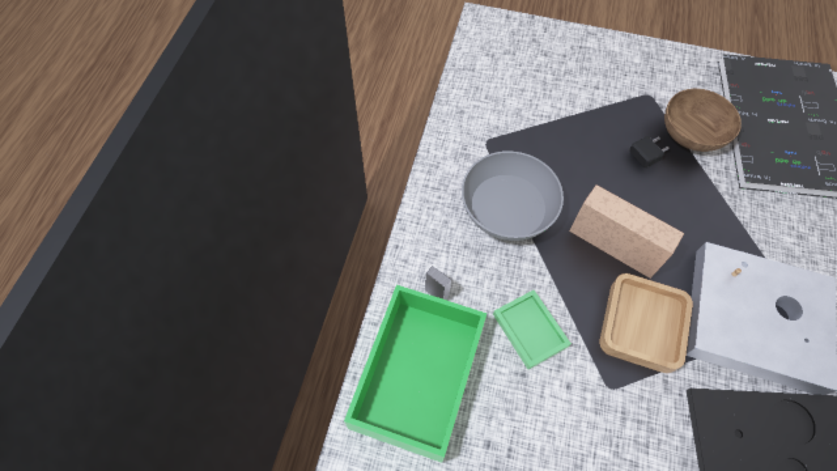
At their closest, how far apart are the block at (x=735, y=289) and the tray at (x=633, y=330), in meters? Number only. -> 0.005
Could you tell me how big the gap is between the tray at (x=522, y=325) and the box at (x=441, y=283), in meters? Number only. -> 0.058
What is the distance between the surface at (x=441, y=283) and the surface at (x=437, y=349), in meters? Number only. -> 0.081
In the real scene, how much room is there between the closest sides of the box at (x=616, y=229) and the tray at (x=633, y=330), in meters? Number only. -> 0.014
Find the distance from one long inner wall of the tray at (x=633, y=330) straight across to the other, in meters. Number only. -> 0.079
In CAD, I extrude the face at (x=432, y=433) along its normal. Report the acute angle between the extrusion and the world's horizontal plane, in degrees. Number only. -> 90
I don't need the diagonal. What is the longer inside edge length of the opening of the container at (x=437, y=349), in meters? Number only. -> 0.151
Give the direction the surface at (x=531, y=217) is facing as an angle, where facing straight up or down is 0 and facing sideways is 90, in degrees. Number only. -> 0
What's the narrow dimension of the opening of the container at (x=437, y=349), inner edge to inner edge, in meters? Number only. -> 0.098
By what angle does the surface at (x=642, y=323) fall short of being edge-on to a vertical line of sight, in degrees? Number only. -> 90
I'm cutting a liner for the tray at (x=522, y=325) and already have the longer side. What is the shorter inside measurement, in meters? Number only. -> 0.047
